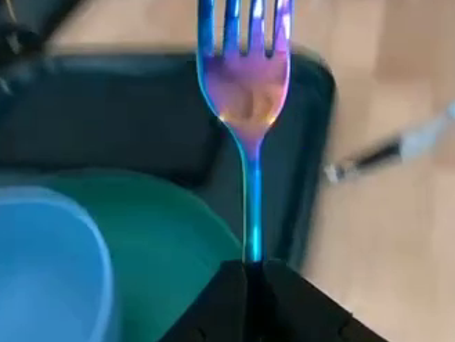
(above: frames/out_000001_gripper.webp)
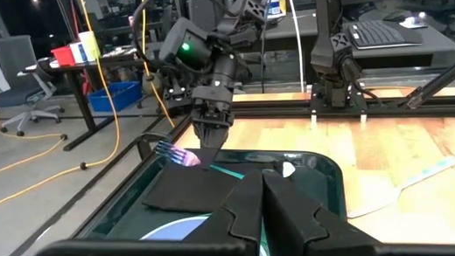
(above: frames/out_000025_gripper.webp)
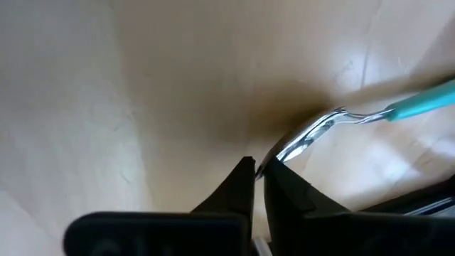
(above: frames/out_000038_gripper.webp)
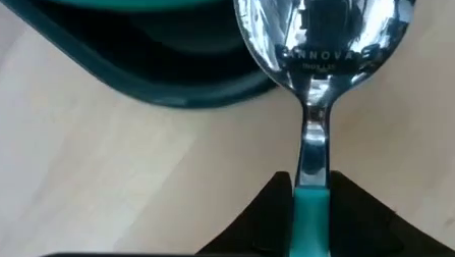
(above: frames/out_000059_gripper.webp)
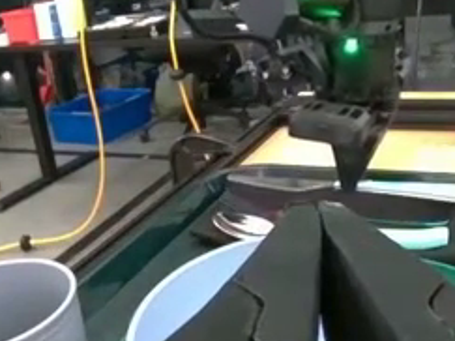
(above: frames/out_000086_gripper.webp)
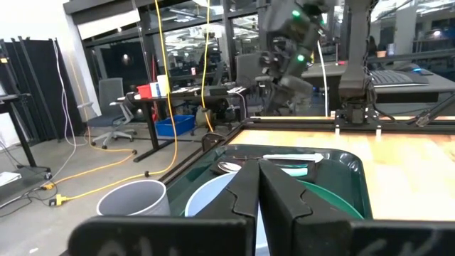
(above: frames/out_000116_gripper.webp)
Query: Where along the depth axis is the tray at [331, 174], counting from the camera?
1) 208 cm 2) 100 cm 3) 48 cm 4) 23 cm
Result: 3)
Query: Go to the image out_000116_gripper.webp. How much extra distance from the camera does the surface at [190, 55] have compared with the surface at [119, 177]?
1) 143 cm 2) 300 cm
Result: 1)
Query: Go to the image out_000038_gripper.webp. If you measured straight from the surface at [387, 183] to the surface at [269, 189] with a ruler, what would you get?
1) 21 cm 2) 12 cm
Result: 1)
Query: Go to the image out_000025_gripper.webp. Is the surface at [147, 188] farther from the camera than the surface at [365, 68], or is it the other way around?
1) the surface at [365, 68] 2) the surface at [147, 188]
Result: 1)
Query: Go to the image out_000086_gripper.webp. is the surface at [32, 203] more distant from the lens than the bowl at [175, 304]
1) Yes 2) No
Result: 1)
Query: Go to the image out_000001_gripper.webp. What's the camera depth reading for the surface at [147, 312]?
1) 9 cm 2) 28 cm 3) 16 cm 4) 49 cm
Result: 2)
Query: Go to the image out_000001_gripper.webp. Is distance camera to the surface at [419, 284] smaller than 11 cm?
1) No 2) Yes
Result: 1)
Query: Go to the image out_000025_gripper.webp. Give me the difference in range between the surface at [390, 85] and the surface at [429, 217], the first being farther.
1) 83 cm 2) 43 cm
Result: 2)
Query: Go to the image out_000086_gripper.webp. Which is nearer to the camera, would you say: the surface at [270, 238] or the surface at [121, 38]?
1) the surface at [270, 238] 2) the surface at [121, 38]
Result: 1)
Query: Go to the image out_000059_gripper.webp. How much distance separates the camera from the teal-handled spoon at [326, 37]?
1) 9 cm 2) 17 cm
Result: 1)
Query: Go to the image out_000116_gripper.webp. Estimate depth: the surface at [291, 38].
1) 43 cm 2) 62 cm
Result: 1)
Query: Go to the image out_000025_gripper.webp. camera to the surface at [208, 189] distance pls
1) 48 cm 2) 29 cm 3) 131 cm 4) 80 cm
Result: 1)
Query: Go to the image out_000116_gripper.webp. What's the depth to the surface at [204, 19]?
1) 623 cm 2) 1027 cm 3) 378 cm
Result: 3)
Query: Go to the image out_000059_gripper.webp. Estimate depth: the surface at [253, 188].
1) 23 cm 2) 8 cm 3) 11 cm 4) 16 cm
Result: 4)
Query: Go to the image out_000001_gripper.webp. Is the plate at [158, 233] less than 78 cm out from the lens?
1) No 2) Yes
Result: 2)
